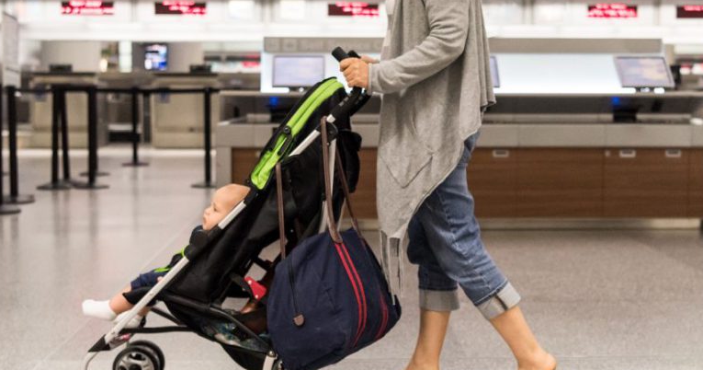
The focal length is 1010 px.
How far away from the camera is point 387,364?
3.29m

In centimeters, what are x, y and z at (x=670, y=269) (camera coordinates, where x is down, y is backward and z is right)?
(43, -519, 162)

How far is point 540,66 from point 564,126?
662 mm

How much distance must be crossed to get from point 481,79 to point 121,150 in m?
13.3

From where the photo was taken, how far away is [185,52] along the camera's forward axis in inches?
679

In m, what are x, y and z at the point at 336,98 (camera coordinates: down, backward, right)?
(-0.23, -2.71, -0.04)

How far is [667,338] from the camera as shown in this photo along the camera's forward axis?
12.0 feet

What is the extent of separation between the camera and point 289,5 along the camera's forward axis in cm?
1575

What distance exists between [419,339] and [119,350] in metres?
1.19

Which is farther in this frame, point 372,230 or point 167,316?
point 372,230

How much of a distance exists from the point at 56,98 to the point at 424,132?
755cm

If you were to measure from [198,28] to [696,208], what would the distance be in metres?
10.8

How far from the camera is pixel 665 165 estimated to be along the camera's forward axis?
658 centimetres

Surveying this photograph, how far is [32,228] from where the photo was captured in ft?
21.5

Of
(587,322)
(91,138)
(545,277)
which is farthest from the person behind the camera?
(91,138)

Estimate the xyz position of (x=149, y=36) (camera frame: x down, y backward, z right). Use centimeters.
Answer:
(-236, -1597, -322)

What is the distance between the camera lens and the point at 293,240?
285 cm

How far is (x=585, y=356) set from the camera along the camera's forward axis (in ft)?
11.1

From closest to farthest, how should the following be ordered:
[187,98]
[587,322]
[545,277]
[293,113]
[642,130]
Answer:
1. [293,113]
2. [587,322]
3. [545,277]
4. [642,130]
5. [187,98]

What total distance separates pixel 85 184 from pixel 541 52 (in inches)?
180

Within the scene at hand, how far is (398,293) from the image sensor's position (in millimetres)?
2568

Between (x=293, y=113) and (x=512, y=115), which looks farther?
(x=512, y=115)

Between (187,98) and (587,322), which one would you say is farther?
(187,98)
